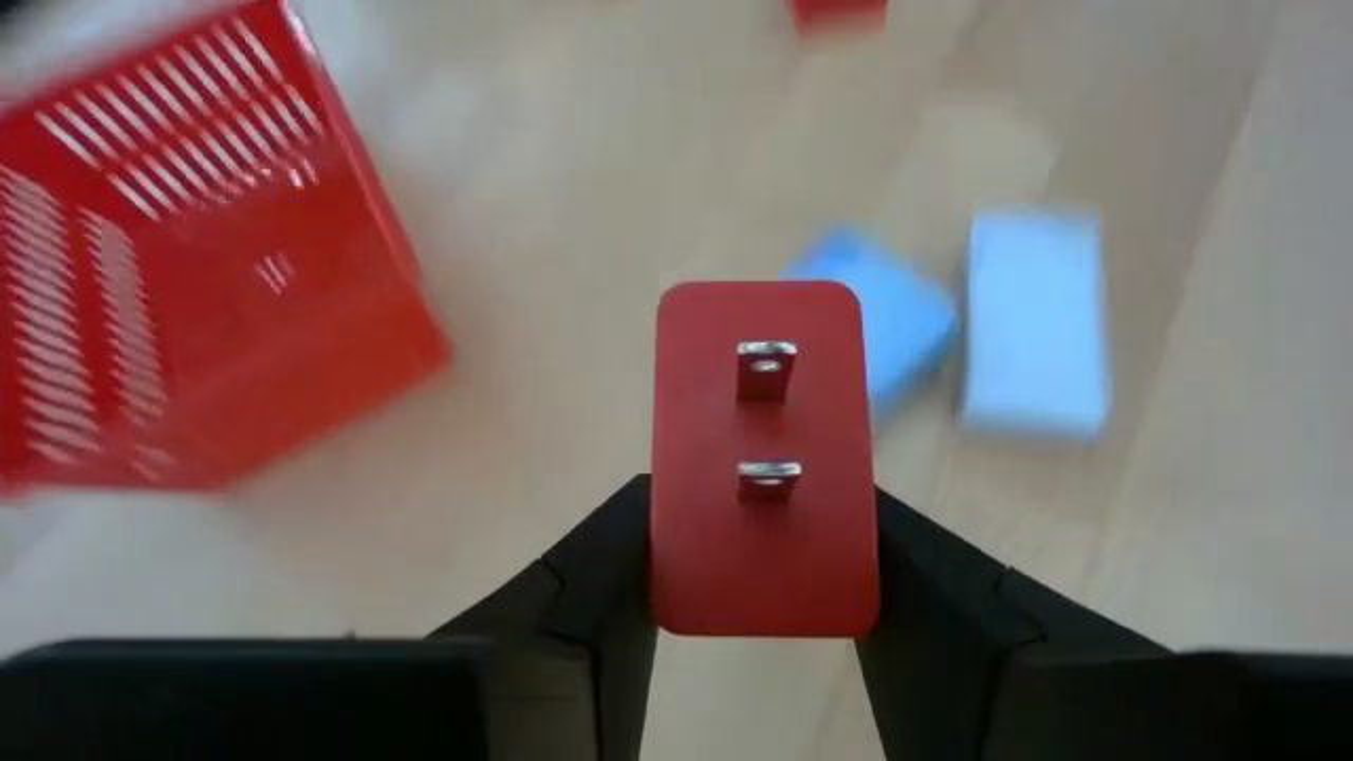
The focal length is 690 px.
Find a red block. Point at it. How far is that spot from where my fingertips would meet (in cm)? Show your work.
Where the fingertips would meet: pixel (746, 507), depth: about 11.0 cm
Red block: pixel (764, 457), depth: about 8.3 cm
Ahead = object depth - fingertip depth = 8.3 - 11.0 = -2.7 cm
Right of the fingertips: about 0.0 cm
Down from the fingertips: about -1.1 cm
Straight-line distance = sqrt(ahead^2 + right^2 + down^2) = sqrt((-2.7)^2 + 0.0^2 + (-1.1)^2) = 2.9 cm
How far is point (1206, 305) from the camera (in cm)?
19.7
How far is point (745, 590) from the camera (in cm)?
8.0
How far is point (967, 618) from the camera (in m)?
0.064
